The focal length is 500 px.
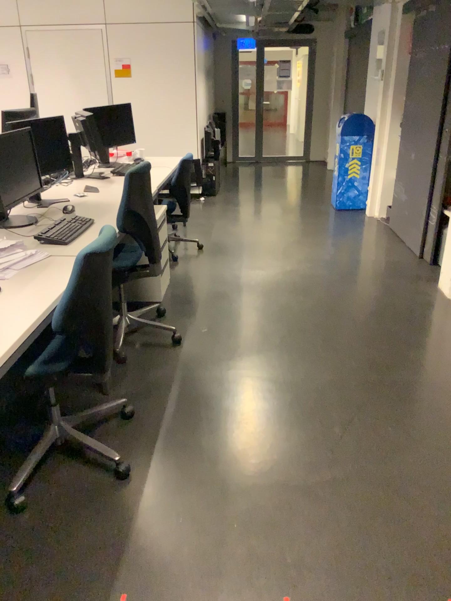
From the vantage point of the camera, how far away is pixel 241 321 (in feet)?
10.7

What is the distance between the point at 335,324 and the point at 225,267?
1272 mm

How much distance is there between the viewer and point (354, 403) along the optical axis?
7.97ft

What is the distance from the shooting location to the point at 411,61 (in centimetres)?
436

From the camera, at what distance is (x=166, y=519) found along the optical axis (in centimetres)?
180

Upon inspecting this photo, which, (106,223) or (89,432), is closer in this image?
(89,432)

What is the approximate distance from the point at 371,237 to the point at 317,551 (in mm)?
3789

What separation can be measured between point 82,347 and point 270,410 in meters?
0.98

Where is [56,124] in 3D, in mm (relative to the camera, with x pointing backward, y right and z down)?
(-3227, -1089, -1098)

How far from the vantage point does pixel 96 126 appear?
4152 millimetres

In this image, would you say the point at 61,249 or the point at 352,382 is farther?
the point at 352,382

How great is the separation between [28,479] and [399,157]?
4.24m

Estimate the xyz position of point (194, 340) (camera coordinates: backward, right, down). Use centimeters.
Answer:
(-305, -18, 29)

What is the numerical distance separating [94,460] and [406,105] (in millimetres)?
4065

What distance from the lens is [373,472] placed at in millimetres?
2004

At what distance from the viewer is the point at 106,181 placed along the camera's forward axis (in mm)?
3803

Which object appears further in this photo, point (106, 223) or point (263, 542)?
point (106, 223)

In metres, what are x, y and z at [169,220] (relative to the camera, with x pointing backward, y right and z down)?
(-4.47, -0.50, -0.66)

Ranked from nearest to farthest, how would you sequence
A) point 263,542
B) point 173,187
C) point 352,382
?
point 263,542
point 352,382
point 173,187

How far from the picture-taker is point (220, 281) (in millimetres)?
3904

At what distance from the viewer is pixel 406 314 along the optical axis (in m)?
3.36

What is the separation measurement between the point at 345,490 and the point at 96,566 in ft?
3.07

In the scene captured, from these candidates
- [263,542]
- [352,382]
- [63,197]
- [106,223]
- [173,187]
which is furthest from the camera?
[173,187]
